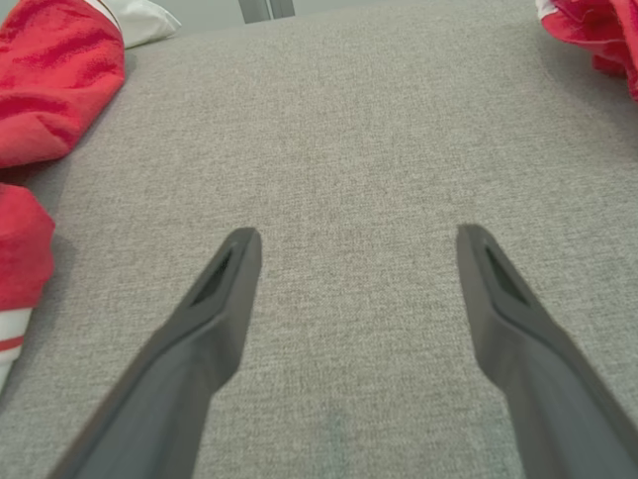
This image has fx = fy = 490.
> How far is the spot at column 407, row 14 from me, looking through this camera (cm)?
34.5 cm
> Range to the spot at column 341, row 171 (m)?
0.219 m
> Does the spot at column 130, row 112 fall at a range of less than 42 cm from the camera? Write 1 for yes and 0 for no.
1
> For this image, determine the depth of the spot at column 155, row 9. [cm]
38.7 cm
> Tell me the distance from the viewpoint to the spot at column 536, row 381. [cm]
7.1 cm
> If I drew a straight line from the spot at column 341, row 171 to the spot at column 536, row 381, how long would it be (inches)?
6.2 in
